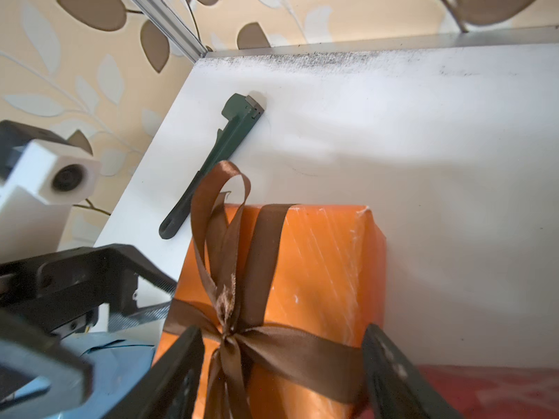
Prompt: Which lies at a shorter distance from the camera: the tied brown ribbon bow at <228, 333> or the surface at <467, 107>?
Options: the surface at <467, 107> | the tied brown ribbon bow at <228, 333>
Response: the tied brown ribbon bow at <228, 333>

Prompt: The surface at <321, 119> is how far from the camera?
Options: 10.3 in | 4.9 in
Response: 10.3 in

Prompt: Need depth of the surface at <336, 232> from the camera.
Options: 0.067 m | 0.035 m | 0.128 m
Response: 0.128 m

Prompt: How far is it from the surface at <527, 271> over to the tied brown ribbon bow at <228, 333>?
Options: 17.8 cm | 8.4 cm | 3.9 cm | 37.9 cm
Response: 17.8 cm

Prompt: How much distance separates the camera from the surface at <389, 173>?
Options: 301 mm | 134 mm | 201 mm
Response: 201 mm

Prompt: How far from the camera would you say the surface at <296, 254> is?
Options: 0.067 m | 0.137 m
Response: 0.137 m

